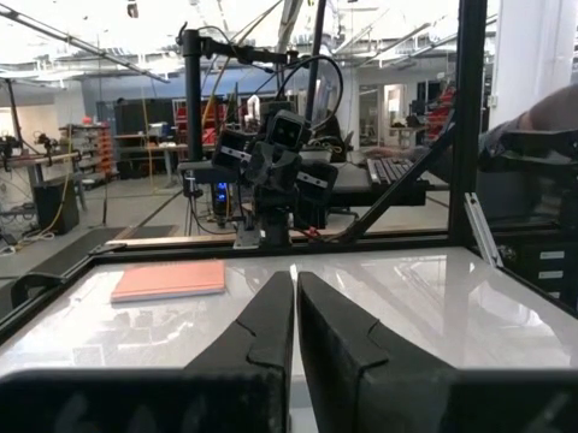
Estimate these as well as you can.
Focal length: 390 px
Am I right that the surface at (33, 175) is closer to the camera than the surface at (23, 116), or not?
yes
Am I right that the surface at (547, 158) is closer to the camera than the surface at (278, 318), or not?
no
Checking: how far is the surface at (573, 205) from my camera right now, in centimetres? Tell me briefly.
Looks like 80.1 cm.
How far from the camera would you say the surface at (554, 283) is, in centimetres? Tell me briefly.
It's 78.6 cm away.
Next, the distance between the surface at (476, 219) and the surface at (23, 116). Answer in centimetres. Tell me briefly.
~528.2 cm
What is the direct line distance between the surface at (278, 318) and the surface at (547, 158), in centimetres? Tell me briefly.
Best guess: 94.8 cm.
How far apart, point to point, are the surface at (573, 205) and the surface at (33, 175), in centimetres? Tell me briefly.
Somewhere around 446.6 cm.
